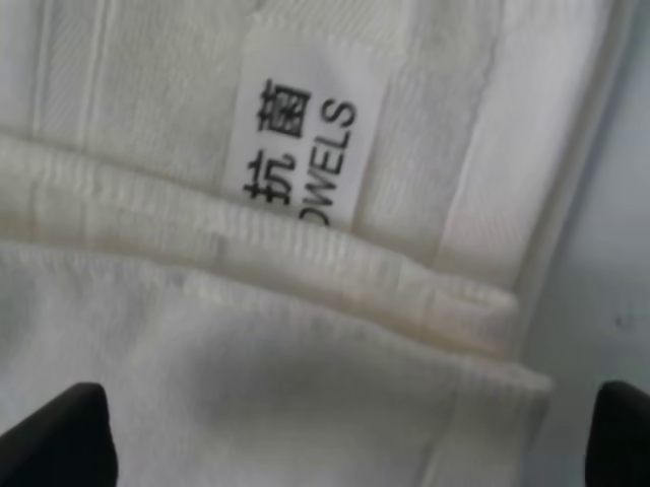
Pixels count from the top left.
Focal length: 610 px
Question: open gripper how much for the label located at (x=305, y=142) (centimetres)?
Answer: 2.9 centimetres.

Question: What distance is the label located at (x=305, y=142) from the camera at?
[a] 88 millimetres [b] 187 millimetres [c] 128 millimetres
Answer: c

